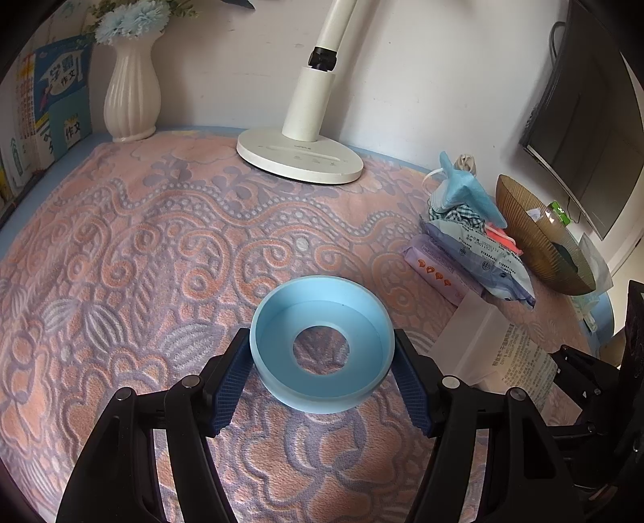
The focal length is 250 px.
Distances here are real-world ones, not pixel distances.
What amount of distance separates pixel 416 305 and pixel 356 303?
6.9 cm

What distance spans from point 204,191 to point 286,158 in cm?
9.2

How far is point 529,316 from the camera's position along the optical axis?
0.683ft

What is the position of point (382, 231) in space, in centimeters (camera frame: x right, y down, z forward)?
(5.8, -3.4, 22.1)

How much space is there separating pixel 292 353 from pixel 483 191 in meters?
0.221

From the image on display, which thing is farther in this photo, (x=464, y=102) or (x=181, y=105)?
(x=464, y=102)

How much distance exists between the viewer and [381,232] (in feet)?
0.722

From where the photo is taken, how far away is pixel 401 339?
104mm

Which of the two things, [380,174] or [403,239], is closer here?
[403,239]

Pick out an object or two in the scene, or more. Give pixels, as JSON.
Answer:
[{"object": "pale blue ring-shaped dish", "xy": [322, 342]}]

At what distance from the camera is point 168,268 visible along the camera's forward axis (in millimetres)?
136

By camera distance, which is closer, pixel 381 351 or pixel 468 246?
pixel 381 351

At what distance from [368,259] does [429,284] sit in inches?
2.27

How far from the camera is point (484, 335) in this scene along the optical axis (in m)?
0.134

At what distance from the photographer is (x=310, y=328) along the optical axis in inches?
5.53

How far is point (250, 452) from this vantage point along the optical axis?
8.7 cm

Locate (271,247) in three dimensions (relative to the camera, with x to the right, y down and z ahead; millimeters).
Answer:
(-34, -15, 173)

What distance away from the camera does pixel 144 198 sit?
6.44 inches
